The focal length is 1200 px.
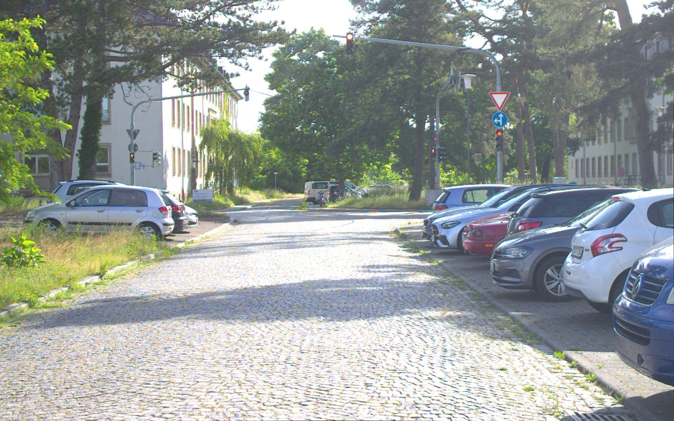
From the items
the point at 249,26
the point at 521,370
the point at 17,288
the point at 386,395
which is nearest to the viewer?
the point at 386,395

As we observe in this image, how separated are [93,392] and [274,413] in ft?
5.28

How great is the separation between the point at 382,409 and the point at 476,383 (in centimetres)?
128

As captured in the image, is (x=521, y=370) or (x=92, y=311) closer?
(x=521, y=370)

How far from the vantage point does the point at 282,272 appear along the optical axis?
20.2 meters

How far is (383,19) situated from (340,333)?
6243 cm

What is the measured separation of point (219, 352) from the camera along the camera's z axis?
10.8 metres

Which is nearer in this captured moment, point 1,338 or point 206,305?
point 1,338

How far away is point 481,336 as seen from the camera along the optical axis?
41.0 ft

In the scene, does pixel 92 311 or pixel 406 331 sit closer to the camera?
pixel 406 331

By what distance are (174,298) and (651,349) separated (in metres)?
9.41

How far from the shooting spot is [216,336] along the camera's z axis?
11.9 metres

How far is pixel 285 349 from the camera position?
11029 millimetres

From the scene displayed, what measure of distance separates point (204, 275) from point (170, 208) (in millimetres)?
10865

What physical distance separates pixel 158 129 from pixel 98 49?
29166 mm

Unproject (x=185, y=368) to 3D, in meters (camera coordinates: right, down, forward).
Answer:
(-1.22, 1.33, 9.89)

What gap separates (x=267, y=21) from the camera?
162 ft

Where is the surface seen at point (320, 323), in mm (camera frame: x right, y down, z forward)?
(-154, 1276, 13119)

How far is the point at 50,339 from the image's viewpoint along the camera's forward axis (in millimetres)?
12088

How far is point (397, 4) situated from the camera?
71.1 meters

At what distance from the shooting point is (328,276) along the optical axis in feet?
64.2

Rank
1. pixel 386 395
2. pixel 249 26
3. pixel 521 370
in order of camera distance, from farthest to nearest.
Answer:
pixel 249 26 → pixel 521 370 → pixel 386 395

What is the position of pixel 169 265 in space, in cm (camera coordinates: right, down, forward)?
(-322, 114, 2347)
